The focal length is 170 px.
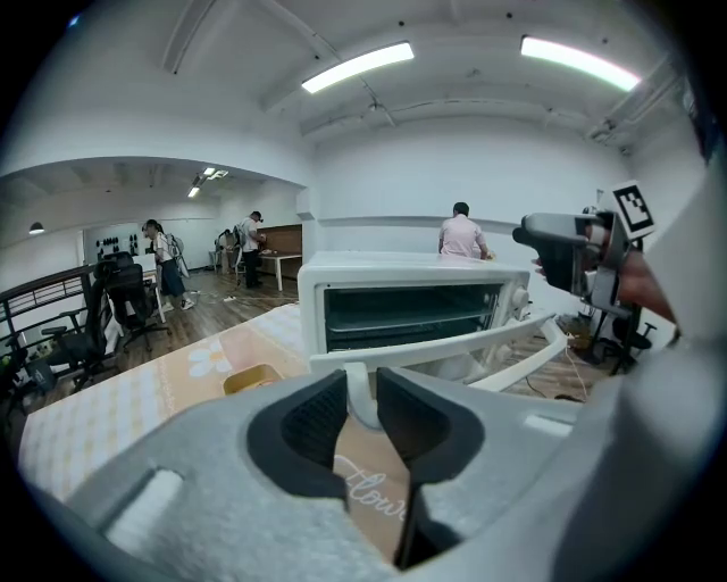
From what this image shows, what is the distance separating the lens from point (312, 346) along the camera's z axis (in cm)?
20.9

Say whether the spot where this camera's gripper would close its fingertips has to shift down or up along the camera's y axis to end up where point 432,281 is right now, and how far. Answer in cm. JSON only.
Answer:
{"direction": "up", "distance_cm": 6.1}

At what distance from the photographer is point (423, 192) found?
7.593 ft

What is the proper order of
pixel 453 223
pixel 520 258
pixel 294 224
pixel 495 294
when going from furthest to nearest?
pixel 294 224 → pixel 520 258 → pixel 453 223 → pixel 495 294

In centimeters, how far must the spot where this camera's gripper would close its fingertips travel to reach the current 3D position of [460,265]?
23.0

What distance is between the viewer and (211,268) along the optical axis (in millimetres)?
4909

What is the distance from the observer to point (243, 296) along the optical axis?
288.3cm

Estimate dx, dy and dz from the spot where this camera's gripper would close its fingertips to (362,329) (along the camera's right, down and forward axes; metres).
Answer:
(-0.008, 0.003, 0.115)

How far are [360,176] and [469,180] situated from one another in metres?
1.750

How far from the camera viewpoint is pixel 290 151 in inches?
95.87

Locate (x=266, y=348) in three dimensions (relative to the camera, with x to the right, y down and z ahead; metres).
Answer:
(-0.286, 0.183, 0.456)

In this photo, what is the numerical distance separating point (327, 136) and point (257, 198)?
2684 mm

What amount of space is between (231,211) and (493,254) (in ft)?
23.182

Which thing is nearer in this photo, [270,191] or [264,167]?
[264,167]

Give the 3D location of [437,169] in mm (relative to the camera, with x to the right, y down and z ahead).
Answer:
(1107, -1723, 2113)

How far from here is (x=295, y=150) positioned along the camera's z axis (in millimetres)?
2519

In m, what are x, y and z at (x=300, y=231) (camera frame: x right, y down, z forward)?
(-1.400, -1.257, 3.640)

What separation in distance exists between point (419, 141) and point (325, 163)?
1.805m

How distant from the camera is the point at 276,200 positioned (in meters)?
3.720

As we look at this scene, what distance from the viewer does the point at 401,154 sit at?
226.8 centimetres

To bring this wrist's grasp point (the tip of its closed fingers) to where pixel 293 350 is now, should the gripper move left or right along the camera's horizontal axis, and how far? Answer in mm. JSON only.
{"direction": "left", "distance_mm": 206}

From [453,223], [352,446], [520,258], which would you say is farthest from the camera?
[520,258]

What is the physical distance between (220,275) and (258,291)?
256.6 centimetres

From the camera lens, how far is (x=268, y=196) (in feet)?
12.491

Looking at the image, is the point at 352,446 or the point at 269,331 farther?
the point at 269,331

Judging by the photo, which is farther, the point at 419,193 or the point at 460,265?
the point at 419,193

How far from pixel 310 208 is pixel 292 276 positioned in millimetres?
1820
